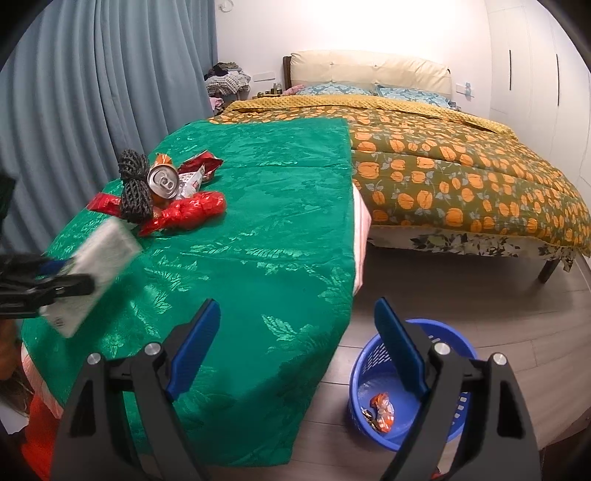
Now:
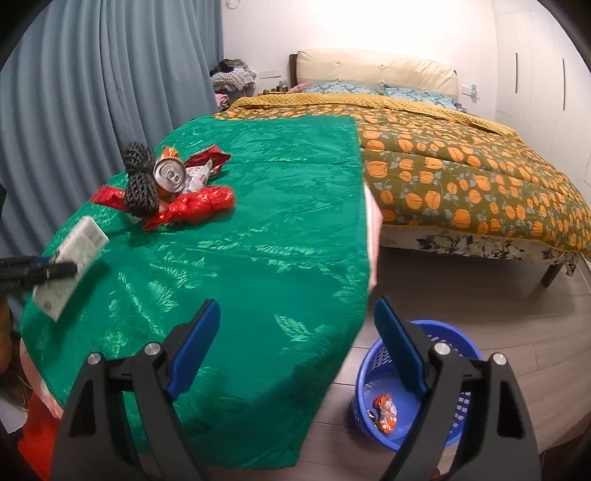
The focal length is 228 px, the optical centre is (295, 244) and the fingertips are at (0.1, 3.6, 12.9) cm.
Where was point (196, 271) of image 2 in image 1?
[189, 274]
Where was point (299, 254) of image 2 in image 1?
[287, 256]
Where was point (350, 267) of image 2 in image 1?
[335, 268]
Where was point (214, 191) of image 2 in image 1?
[205, 197]
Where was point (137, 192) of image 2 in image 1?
[131, 199]
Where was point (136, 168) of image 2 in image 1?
[131, 176]
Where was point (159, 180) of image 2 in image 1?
[153, 186]
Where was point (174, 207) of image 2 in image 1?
[168, 213]
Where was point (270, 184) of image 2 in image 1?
[261, 188]
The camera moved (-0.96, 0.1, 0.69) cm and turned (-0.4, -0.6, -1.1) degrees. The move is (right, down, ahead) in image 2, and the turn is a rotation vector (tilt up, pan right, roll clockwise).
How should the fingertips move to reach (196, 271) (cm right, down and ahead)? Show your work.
Match in image 1: (189, 274)
Lens distortion: small
Corrected for the turn = (189, 274) rotated by (0.4, 0.6, 1.1) degrees = (191, 270)
Disparity in x = 191 − 196 = -5 px, too small to triangulate
Depth ≈ 20.3 cm
Right of the camera ≈ -9.5 cm
Down from the camera ≈ 2.5 cm
Offset = (right, down, depth) − fingertips = (-9.5, 2.5, 20.3) − (0.1, 3.6, 12.9) = (-9.6, -1.1, 7.4) cm
Would the fingertips close on that exact spot? no
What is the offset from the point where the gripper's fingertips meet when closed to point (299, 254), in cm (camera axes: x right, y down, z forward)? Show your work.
Match in image 1: (287, 256)
Lens distortion: small
Corrected for the turn = (287, 256) rotated by (0.4, 0.6, 1.1) degrees = (289, 254)
Disparity in x = 289 − 299 = -10 px
Pixels from centre = 289 − 295 = -6 px
Depth = (focal length × move right − pixels from centre × move ahead) ÷ disparity = (228 × (-0.96) − (-6) × 0.69) ÷ (-10) = (-218.88 − (-4.14)) ÷ (-10) = -214.74 ÷ (-10) = 21.5 cm
Right of the camera = (x − centre x) × depth ÷ focal length = (299 − 295) × 21.5 ÷ 228 = 0.4 cm
Down from the camera = (y − centre y) × depth ÷ focal length = (254 − 244) × 21.5 ÷ 228 = 0.9 cm
Offset = (right, down, depth) − fingertips = (0.4, 0.9, 21.5) − (0.1, 3.6, 12.9) = (0.3, -2.7, 8.6) cm
Would the fingertips close on that exact spot? no
